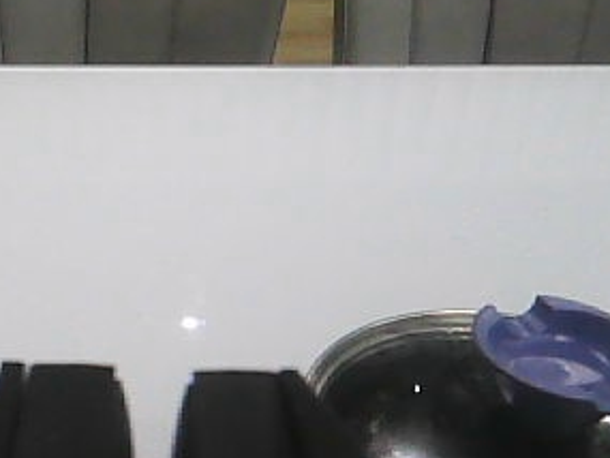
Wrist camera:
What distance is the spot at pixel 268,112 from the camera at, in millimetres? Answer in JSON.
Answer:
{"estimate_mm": 842}
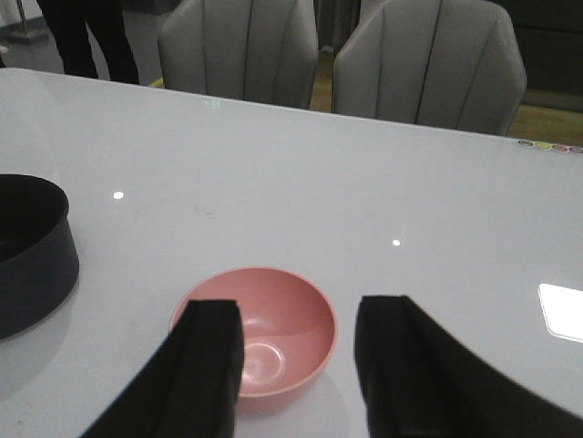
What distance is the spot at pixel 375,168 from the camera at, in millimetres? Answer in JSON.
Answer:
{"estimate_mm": 697}
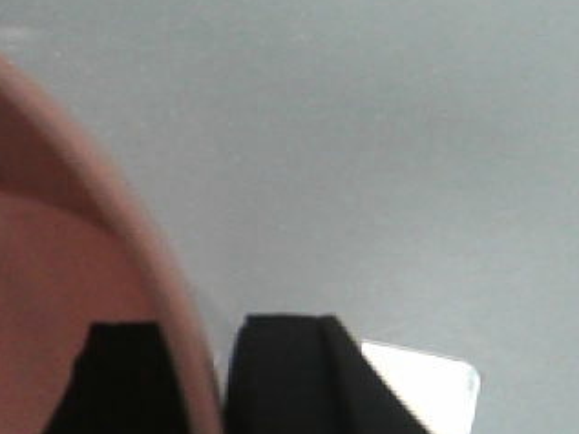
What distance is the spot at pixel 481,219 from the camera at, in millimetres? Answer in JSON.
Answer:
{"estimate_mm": 182}
